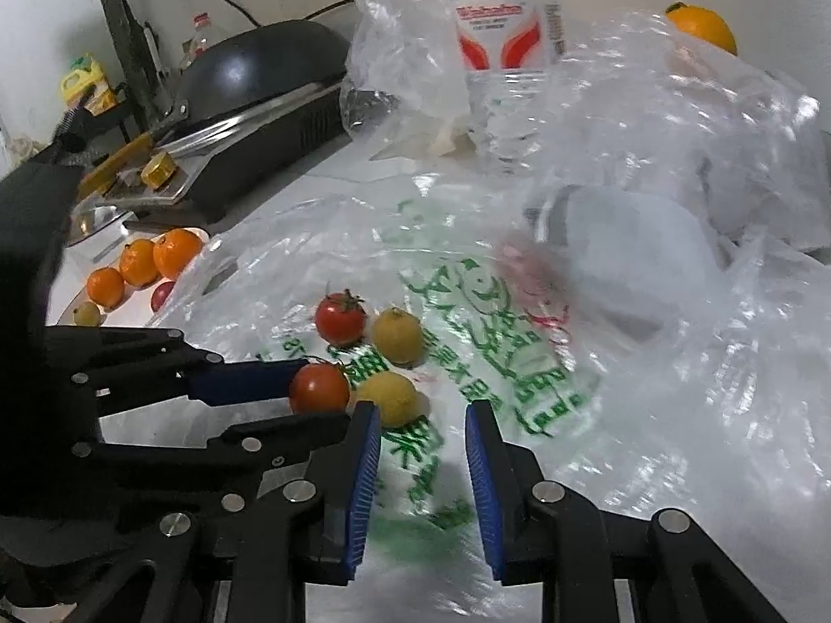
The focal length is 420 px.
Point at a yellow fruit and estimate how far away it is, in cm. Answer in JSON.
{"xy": [389, 399], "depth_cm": 16.7}
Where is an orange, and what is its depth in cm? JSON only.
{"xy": [704, 28], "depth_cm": 27.3}
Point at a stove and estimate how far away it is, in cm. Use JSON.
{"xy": [270, 146], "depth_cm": 42.8}
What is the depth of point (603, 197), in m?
0.15
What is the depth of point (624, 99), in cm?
14.9
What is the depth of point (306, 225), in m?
0.22
